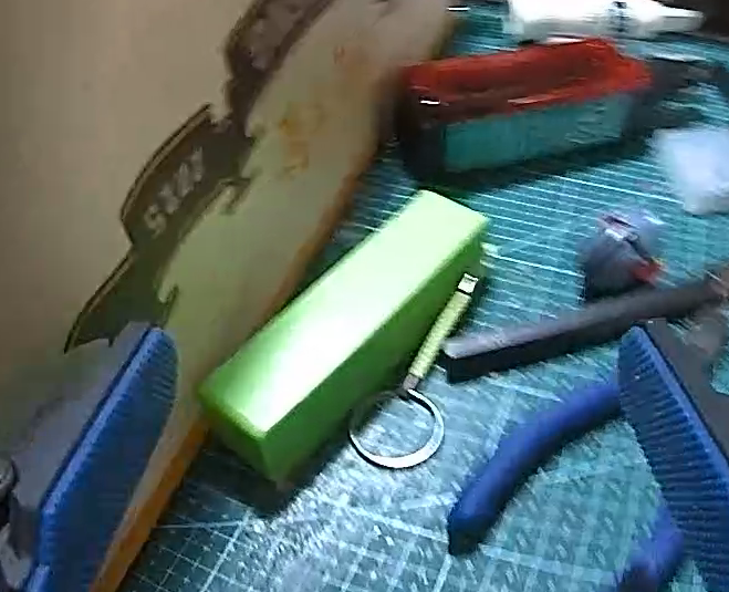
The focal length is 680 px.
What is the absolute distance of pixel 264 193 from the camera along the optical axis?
18.2 cm

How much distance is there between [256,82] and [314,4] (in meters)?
0.037

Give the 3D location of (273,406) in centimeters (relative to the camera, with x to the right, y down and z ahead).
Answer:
(-2.1, 2.7, 16.1)

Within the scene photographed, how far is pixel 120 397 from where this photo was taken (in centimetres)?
9.8

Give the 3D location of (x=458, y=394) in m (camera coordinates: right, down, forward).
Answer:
(0.026, 0.028, 0.189)

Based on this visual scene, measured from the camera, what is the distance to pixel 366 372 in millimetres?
181

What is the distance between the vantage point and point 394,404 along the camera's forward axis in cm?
18.8

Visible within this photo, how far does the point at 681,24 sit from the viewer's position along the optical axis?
0.321 meters

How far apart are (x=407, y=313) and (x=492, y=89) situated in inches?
4.07

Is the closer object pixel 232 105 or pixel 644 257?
pixel 232 105

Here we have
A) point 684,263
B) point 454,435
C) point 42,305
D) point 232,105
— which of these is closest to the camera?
point 42,305

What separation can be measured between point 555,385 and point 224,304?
0.307 feet

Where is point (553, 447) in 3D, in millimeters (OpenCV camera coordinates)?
(48, 41, 173)

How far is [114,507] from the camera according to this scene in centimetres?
9.2

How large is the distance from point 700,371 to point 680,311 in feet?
0.355

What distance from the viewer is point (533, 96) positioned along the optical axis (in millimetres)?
241

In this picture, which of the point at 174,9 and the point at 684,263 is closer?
the point at 174,9

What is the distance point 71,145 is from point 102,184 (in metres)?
0.013

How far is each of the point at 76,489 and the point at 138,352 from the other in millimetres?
32

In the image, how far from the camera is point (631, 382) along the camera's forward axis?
0.113m

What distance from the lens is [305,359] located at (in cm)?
17.0

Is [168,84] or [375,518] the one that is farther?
[375,518]

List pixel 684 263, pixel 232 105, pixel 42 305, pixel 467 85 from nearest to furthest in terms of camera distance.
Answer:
1. pixel 42 305
2. pixel 232 105
3. pixel 684 263
4. pixel 467 85
